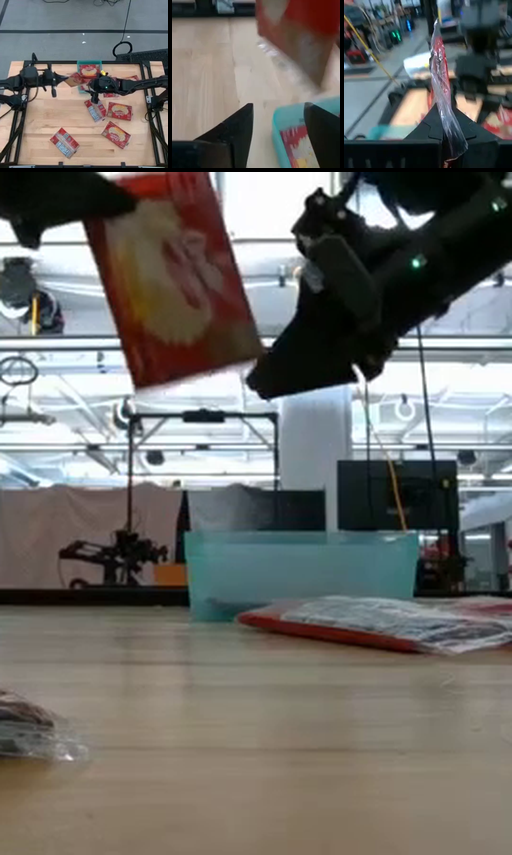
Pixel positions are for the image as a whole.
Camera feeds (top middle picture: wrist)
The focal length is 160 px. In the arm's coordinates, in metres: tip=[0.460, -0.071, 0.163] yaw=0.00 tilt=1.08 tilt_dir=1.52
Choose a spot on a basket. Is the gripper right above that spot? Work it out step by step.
Basket: pixel (335, 103)
Where the gripper would land: (260, 165)
Error right in the image ≈ 0.125 m
Error up in the image ≈ 0.092 m
Image right, in the arm's axes = (cos(yaw), sin(yaw)) = (cos(0.00), sin(0.00)) = (1.000, 0.000)
Image up, in the arm's axes = (-sin(yaw), cos(yaw)) = (0.000, 1.000)
Move = error right · image right + error up · image up = 0.125 · (1.000, 0.000) + 0.092 · (0.000, 1.000) = (0.125, 0.092) m
New position = tip + move = (0.460, -0.071) + (0.125, 0.092) = (0.585, 0.021) m
Distance to move = √(0.125² + 0.092²) = 0.155 m
Lined up (within 0.02 m)? 0.155 ≥ 0.02, so no
